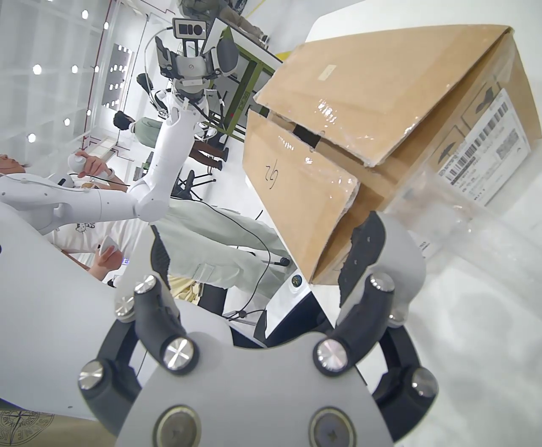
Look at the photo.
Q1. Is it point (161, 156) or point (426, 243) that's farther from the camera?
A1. Point (161, 156)

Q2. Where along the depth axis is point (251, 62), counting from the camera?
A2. 154.4 centimetres

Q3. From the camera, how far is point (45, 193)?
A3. 42.7 centimetres

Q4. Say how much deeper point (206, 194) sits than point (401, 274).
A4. 331.7 centimetres

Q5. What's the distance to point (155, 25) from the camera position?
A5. 455.6 centimetres

